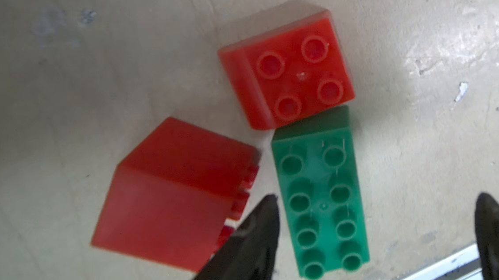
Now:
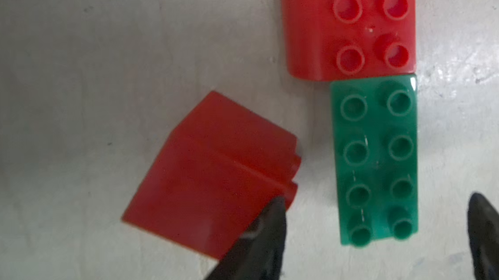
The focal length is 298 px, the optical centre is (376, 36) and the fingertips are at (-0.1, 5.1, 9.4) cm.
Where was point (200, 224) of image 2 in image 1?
[164, 242]
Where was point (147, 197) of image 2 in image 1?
[109, 225]
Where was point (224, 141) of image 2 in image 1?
[173, 166]
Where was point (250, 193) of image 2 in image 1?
[210, 213]
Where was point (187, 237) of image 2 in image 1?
[159, 255]
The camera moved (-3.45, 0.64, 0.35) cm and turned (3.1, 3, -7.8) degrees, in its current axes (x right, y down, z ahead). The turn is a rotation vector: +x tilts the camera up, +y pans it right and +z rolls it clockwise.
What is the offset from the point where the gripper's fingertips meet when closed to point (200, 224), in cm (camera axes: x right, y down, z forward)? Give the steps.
In image 1: (164, 242)
Lens distortion: small
Corrected for the turn = (164, 242) rotated by (-3.1, -3, 7.8) degrees = (101, 242)
Parallax in x = 101 - 200 = -99 px
Pixels from centre = 101 - 376 = -275 px
Depth = (focal length * move right - pixels from centre * move ahead) / parallax = (298 * (-3.45) - (-275) * 0.35) / (-99) = (-1028.1 - (-96.25)) / (-99) = -931.85 / (-99) = 9.4 cm
Right of the camera: about -5.5 cm
Down from the camera: about 5.6 cm
From the fingertips = (right, down, depth) - fingertips = (-5.5, 5.6, 9.4) - (-0.1, 5.1, 9.4) = (-5.4, 0.5, 0.0) cm
Between the fingers? no
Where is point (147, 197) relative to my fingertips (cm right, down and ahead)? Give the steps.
In image 1: (109, 225)
Lens distortion: small
Corrected for the turn = (109, 225) rotated by (-3.1, -3, 7.8) degrees = (42, 216)
Parallax in x = 42 - 147 = -105 px
Pixels from centre = 42 - 376 = -334 px
Depth = (focal length * move right - pixels from centre * move ahead) / parallax = (298 * (-3.45) - (-334) * 0.35) / (-105) = (-1028.1 - (-116.9)) / (-105) = -911.2 / (-105) = 8.7 cm
Right of the camera: about -6.7 cm
Down from the camera: about 4.4 cm
From the fingertips = (right, down, depth) - fingertips = (-6.7, 4.4, 8.7) - (-0.1, 5.1, 9.4) = (-6.6, -0.7, -0.7) cm
Between the fingers? no
